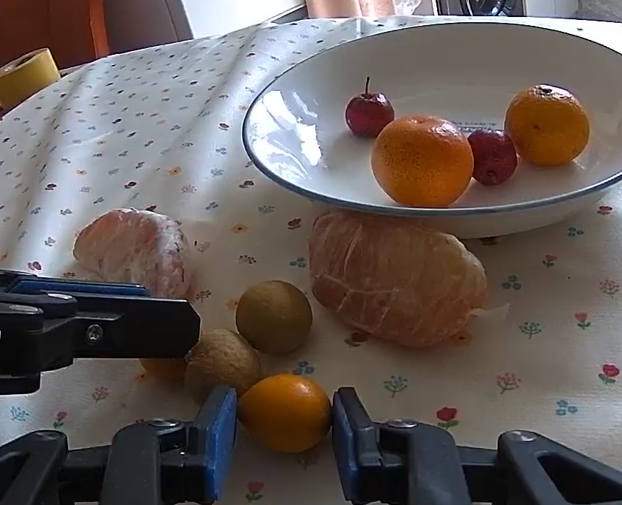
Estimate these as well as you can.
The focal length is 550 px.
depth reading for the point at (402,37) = 33.0 cm
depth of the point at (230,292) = 22.9 cm
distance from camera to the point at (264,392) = 13.5 cm
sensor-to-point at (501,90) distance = 30.1 cm
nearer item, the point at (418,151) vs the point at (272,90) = the point at (418,151)
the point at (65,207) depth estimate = 31.5 cm
